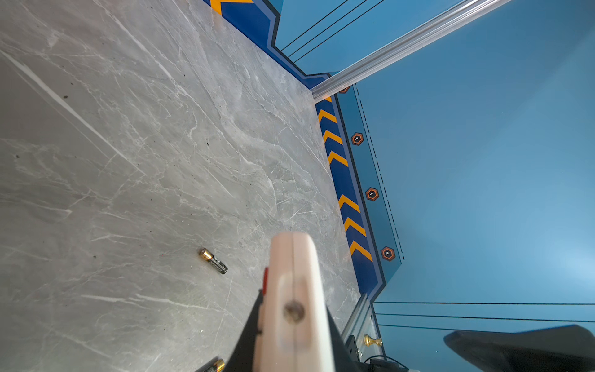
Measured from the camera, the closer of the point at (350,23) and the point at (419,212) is the point at (350,23).
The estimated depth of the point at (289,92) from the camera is 24.4 inches.
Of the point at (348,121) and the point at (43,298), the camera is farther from the point at (348,121).
